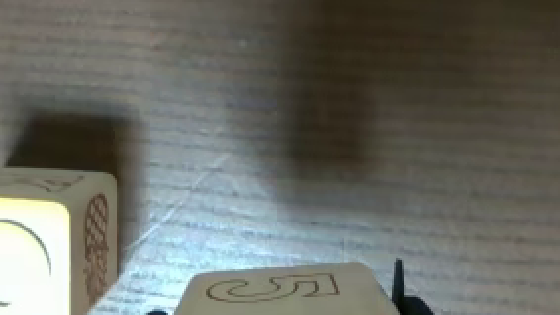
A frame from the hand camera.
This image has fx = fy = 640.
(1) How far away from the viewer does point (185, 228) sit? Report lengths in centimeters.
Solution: 15.6 cm
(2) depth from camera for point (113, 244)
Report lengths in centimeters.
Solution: 15.2 cm
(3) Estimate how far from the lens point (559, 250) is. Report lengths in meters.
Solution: 0.150 m
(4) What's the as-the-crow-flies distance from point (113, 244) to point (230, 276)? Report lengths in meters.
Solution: 0.065 m
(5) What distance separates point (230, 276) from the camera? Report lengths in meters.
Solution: 0.096 m
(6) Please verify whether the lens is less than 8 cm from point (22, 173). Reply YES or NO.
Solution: NO
